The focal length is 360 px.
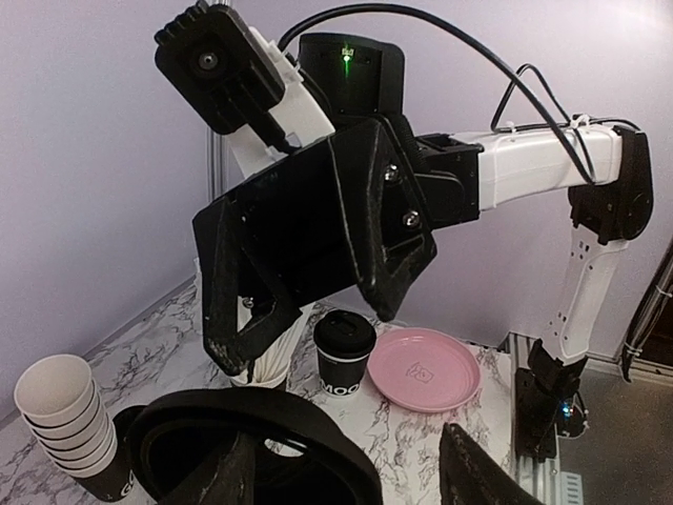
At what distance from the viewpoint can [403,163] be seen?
152mm

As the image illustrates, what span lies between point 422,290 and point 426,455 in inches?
14.71

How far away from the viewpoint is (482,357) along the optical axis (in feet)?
2.062

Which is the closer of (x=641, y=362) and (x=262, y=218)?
(x=262, y=218)

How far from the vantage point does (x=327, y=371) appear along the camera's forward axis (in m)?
0.495

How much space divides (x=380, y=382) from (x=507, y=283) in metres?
0.333

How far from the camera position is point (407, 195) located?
0.472ft

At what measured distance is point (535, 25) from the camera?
45.8 cm

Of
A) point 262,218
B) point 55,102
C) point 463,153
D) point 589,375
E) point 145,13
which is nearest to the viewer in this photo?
point 262,218

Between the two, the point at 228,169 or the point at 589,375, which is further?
the point at 228,169

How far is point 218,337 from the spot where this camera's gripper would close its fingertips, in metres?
0.050

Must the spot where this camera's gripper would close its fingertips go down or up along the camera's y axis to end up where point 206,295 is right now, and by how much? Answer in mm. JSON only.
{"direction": "up", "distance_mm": 41}

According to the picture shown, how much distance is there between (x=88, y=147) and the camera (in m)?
0.469

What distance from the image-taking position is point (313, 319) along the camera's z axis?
0.703 m

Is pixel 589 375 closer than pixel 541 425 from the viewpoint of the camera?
No

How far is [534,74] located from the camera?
49.1 centimetres

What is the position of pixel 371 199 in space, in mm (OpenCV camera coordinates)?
(9, -19, 108)

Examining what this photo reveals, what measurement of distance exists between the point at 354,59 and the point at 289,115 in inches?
2.93

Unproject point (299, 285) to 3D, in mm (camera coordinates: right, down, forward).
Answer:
(-21, 13, 173)

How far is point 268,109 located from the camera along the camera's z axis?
0.457 ft

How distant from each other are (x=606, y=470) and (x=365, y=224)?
1.978ft

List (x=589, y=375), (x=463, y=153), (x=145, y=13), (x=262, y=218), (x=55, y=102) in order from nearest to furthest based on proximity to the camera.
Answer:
1. (x=262, y=218)
2. (x=463, y=153)
3. (x=55, y=102)
4. (x=145, y=13)
5. (x=589, y=375)

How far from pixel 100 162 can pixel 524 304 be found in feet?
2.805

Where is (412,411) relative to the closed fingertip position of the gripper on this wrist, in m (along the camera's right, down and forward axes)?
(0.106, 0.181, 0.414)

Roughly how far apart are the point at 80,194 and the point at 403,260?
1.940ft

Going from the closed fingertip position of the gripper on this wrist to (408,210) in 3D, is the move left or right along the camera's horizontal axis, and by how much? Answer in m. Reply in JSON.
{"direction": "right", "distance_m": 0.026}

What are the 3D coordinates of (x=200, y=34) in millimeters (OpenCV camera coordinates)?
(-53, -84, 107)
